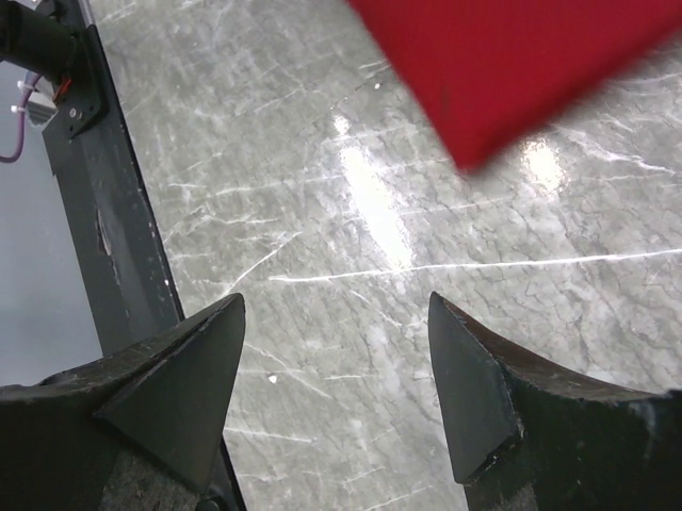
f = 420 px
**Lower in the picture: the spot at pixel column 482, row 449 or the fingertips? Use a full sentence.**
The spot at pixel column 482, row 449 is lower in the picture.

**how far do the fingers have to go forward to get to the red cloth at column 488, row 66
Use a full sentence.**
The fingertips would come level with the red cloth at column 488, row 66 after a forward move of 7.4 inches.

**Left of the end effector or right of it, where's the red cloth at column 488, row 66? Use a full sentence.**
To grasp the red cloth at column 488, row 66, the jaws have to slide right.

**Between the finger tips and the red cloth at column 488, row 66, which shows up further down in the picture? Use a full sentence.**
The finger tips are further down in the picture.

